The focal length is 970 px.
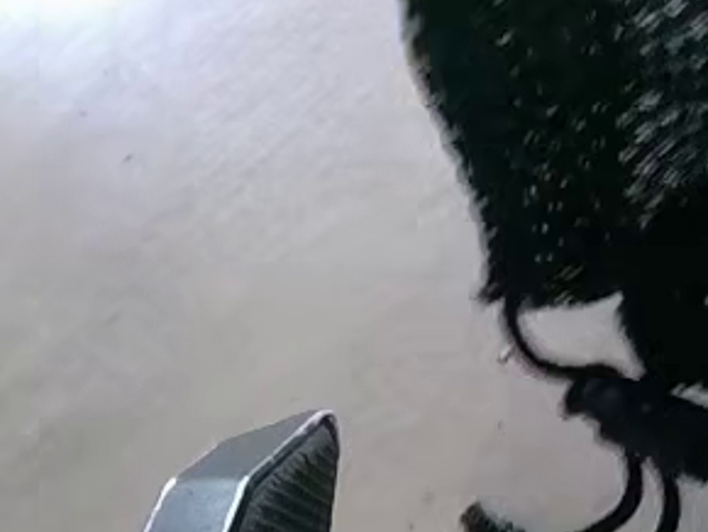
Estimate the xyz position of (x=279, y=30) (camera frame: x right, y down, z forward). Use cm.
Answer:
(-1.6, -5.2, 22.8)

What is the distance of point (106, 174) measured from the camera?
0.243 meters

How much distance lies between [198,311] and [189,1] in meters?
0.113

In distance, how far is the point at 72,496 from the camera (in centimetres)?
17.8

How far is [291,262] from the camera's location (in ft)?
0.579

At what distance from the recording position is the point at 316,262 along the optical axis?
0.564 feet

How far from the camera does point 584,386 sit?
10.0 cm

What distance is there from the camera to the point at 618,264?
89mm

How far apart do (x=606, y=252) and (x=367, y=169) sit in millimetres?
93

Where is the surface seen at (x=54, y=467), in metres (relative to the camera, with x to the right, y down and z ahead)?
(-0.056, 0.038, 0.187)

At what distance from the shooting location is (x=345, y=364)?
5.91 inches

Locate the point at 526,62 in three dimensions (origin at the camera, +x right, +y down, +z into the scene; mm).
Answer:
(15, -17, 82)

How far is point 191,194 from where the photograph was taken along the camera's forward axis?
0.212 metres

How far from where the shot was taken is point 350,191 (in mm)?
177
